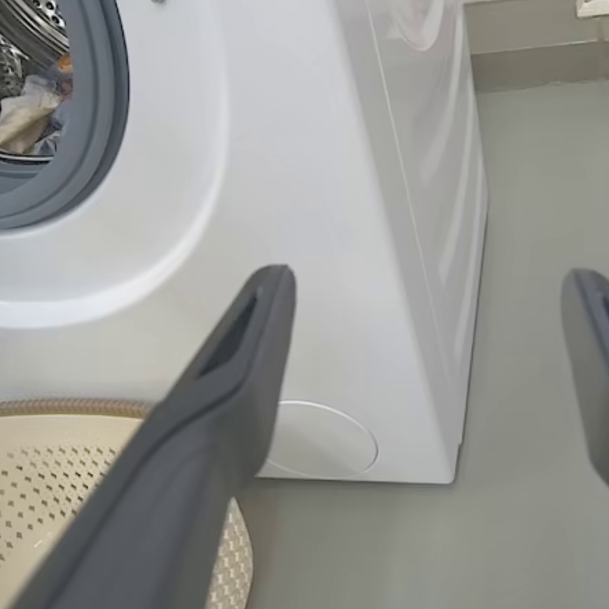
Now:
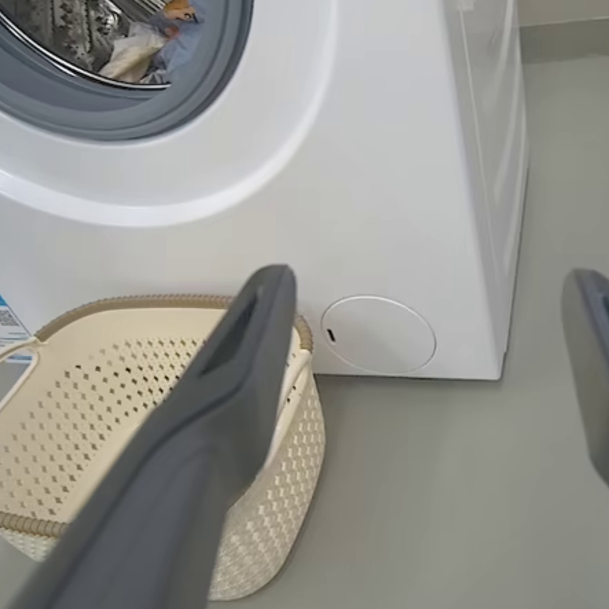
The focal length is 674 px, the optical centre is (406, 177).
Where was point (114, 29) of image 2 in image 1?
[17, 79]
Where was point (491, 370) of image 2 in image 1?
[442, 472]
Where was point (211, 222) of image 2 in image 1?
[104, 321]
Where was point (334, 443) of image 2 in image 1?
[266, 555]
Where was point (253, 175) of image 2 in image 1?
[149, 269]
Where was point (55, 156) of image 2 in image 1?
out of view
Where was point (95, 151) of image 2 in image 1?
out of view
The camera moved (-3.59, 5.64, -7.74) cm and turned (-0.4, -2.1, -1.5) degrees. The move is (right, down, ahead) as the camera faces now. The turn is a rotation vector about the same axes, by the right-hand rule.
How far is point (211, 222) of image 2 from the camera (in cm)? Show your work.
Match in image 1: (104, 321)
Lens distortion: small
Without the rotation = (104, 321) rotated by (0.4, 2.1, 1.5) degrees = (130, 306)
Parallax in y = 306 − 222 = 84 px
Pixels from centre = 306 − 177 = 129 px
Depth = (focal length × move down − pixels from centre × move ahead) / parallax = (674 × 5.64 − 129 × (-7.74)) / 84 = (3801.36 − (-998.46)) / 84 = 4799.82 / 84 = 57.1 cm
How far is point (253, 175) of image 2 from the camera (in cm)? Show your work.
Match in image 1: (149, 269)
Lens distortion: small
Without the rotation = (149, 269) rotated by (0.4, 2.1, 1.5) degrees = (175, 257)
Parallax in y = 257 − 175 = 82 px
Pixels from centre = 257 − 177 = 80 px
Depth = (focal length × move down − pixels from centre × move ahead) / parallax = (674 × 5.64 − 80 × (-7.74)) / 82 = (3801.36 − (-619.2)) / 82 = 4420.56 / 82 = 53.9 cm
